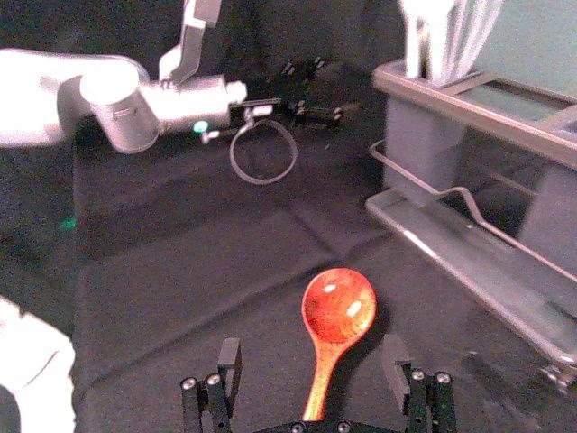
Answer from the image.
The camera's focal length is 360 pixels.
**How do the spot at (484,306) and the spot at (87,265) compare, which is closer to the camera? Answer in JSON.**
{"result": "spot at (484,306)"}

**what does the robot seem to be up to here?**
it looks like it's getting ready to pick up a spoon, maybe to put it in the rack of containers.

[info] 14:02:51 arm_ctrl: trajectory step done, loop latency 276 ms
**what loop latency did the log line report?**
276 ms

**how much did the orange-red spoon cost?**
i can't tell its price from a photo.

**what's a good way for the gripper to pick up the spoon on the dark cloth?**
close the fingers gently around the handle and lift it slowly so it doesn't slip or twist.

